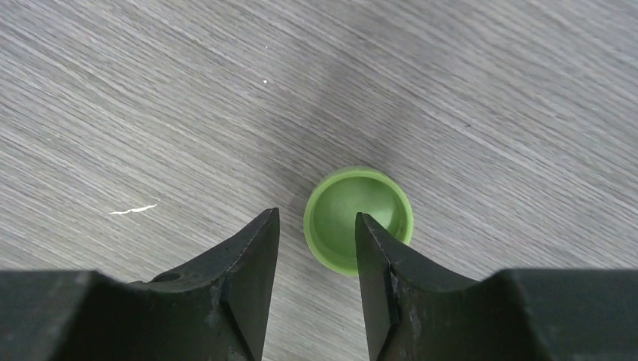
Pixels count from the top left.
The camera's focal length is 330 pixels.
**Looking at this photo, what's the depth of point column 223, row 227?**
About 168 millimeters.

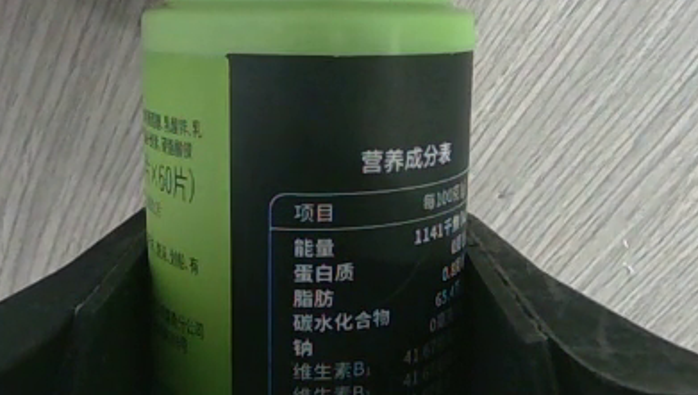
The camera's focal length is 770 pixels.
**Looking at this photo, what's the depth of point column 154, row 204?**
About 107 millimeters.

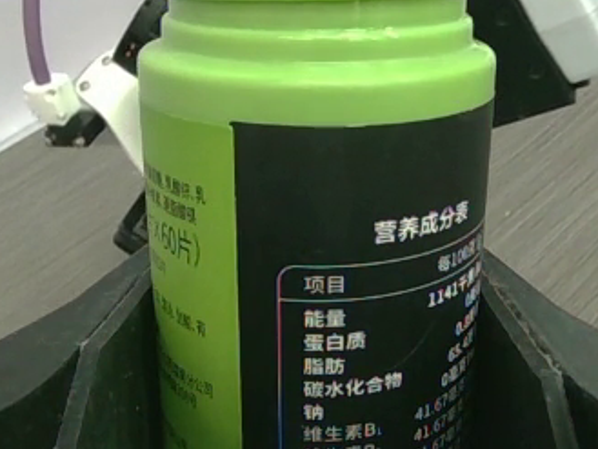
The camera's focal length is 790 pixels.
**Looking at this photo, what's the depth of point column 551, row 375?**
About 85 millimeters.

